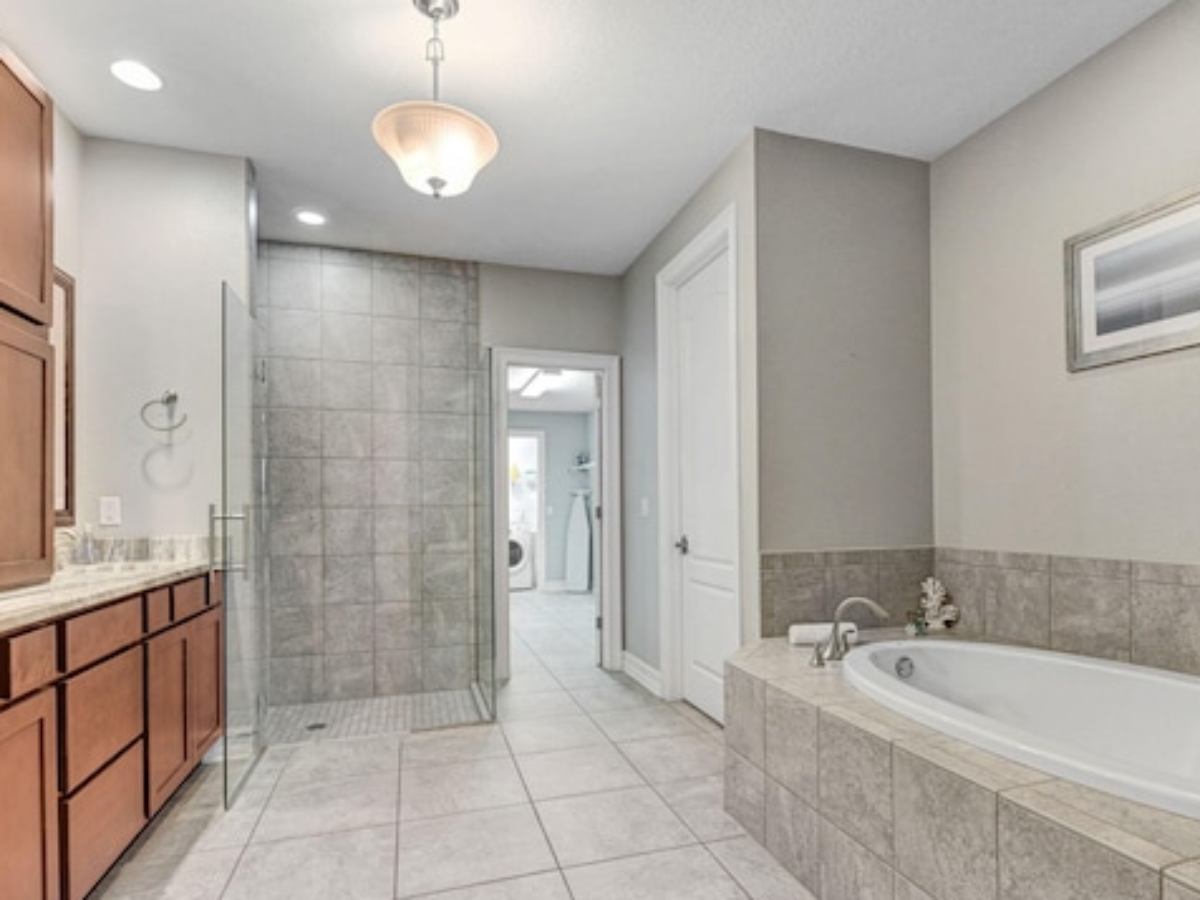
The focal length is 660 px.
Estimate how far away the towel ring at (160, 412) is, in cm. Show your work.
Opposite edges: (140, 421), (181, 401)
Actual span: about 18.6 cm
Span in pixels = sqrt((181 - 140)^2 + (421 - 401)^2) = 46 px
Distance = focal length * actual span / span in pixels = 660 * 18.6 / 46 = 266.9 cm
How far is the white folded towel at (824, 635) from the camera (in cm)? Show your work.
Opposite edges: (787, 635), (858, 632)
Actual span: about 27.2 cm
Span in pixels = sqrt((858 - 787)^2 + (635 - 632)^2) = 71 px
Distance = focal length * actual span / span in pixels = 660 * 27.2 / 71 = 252.8 cm
